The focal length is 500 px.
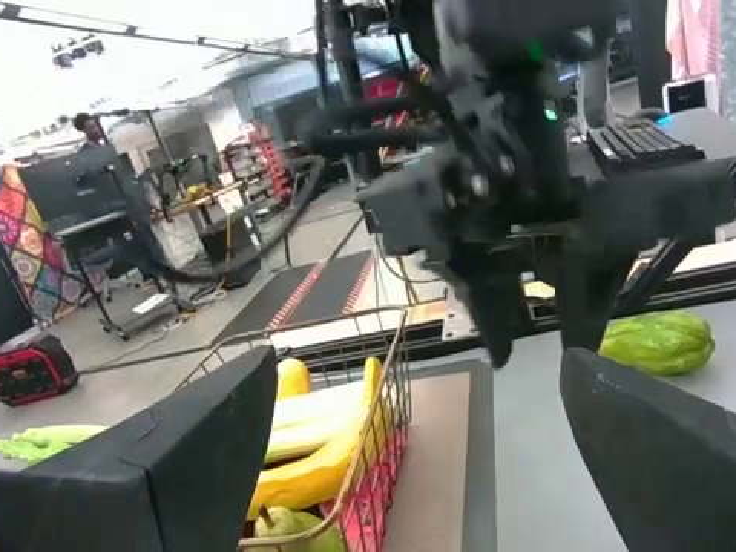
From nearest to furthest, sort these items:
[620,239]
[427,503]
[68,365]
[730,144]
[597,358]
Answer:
[597,358] → [620,239] → [427,503] → [730,144] → [68,365]

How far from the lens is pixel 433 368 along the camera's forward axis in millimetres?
593

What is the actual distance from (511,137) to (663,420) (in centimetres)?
15.9

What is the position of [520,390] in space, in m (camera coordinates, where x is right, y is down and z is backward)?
(0.157, 0.117, -0.505)

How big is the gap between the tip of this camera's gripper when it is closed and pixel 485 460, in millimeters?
365

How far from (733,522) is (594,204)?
6.54 inches

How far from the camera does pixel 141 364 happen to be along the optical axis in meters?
3.337

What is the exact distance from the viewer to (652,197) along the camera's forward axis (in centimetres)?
20.5

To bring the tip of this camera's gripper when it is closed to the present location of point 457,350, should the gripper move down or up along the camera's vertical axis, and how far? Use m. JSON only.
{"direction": "down", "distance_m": 0.072}

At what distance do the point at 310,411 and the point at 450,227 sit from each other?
0.850 ft

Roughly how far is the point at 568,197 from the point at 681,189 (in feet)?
0.155

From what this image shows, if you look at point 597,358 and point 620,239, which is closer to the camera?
point 597,358

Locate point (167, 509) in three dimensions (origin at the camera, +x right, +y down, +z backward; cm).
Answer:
(-2.5, 3.0, -6.3)

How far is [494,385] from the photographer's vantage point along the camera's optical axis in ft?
1.723

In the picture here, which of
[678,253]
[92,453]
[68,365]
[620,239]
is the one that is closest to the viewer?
[92,453]

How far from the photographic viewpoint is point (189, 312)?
160.24 inches

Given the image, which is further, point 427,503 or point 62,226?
point 62,226

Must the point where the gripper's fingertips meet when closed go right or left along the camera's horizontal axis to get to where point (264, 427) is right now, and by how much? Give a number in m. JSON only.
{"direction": "left", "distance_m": 0.032}

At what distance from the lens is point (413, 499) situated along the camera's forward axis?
417 mm

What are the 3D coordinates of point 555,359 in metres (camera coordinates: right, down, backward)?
(0.203, 0.090, -0.531)

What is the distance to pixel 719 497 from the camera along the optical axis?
63 millimetres

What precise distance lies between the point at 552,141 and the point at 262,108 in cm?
508.6

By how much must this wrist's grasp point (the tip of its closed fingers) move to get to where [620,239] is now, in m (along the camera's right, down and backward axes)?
(0.096, -0.035, -0.100)

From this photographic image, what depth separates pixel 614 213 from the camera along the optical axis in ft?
0.680

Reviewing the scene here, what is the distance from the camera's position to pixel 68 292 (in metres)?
4.608

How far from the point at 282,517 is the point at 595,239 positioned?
0.255 meters

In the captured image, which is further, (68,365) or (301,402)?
(68,365)
